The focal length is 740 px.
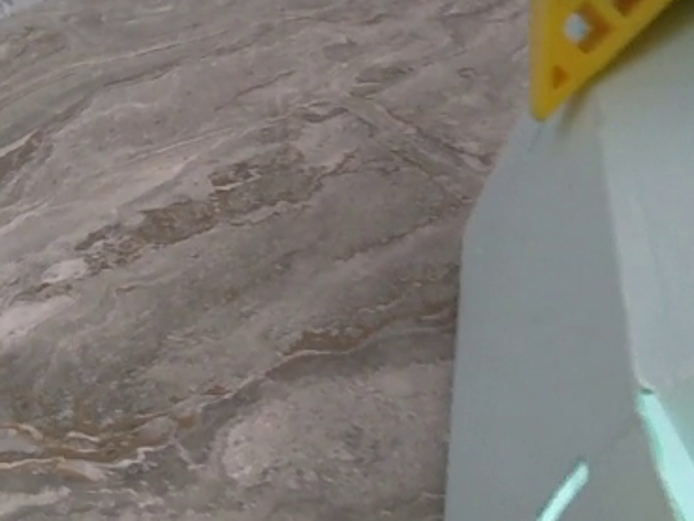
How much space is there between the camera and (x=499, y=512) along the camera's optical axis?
163 mm

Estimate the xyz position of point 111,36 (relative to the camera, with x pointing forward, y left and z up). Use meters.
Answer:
(0.462, 0.140, 0.133)

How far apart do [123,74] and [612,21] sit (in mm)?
305

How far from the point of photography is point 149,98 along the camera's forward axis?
1.320 feet

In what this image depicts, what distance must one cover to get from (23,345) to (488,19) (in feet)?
1.271

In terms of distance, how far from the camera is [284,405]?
0.242m

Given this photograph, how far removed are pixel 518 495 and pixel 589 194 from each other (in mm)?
70

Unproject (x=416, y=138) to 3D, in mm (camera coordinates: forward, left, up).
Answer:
(385, -36, 62)

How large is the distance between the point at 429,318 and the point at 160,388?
10.1cm

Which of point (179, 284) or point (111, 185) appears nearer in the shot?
point (179, 284)

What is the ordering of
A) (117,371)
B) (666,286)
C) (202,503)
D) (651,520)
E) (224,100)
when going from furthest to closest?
1. (224,100)
2. (117,371)
3. (202,503)
4. (666,286)
5. (651,520)

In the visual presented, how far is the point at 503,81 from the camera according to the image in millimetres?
445

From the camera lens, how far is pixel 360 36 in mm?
483

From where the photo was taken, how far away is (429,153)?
1.227 feet

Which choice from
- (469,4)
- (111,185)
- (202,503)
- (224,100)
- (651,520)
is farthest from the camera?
(469,4)

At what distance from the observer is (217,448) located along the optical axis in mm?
227

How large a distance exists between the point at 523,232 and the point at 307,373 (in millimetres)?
89

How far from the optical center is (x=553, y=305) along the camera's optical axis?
0.168 meters

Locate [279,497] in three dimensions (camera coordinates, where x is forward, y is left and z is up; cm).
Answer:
(21.4, 2.0, -7.0)

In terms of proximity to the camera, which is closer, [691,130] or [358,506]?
[691,130]

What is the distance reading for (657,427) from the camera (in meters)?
0.110

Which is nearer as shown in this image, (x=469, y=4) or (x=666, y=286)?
(x=666, y=286)

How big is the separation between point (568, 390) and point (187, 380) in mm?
144
